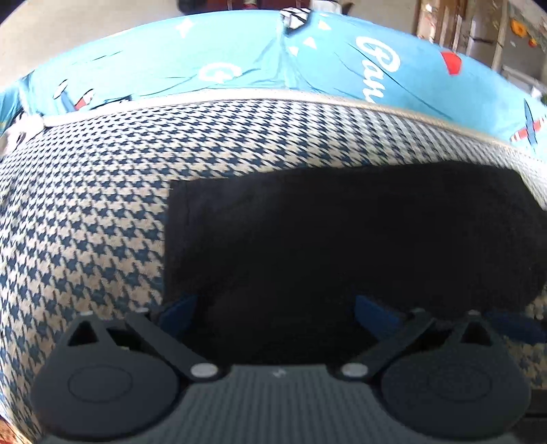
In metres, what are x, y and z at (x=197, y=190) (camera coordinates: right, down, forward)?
(-0.071, -0.039, 0.210)

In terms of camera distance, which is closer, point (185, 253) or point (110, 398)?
point (110, 398)

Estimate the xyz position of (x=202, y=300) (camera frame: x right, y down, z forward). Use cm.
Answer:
(-4.9, 4.1, 15.4)

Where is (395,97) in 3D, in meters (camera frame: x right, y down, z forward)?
(0.221, -0.265, 0.399)

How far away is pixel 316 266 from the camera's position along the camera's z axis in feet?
0.574

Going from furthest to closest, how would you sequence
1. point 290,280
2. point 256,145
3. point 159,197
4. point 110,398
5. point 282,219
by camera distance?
point 256,145
point 159,197
point 282,219
point 290,280
point 110,398

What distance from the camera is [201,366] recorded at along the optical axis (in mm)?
61

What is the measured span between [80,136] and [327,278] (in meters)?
0.465

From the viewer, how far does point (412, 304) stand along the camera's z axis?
15.7 centimetres

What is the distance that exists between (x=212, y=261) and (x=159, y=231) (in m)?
0.068

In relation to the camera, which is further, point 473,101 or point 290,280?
point 473,101

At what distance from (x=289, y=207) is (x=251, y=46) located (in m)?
0.357

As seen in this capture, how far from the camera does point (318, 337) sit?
14.3 centimetres

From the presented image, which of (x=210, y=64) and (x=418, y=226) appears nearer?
(x=418, y=226)

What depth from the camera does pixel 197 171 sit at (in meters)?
0.258

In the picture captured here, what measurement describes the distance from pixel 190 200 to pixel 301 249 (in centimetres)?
9.9

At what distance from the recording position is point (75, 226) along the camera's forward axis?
0.198 m

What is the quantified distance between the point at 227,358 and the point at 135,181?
0.218 m

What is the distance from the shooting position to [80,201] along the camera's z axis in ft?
0.734

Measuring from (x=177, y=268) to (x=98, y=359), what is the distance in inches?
4.59

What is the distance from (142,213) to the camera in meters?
0.216

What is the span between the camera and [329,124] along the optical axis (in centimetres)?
33.3

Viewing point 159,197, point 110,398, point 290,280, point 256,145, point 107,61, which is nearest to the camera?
point 110,398
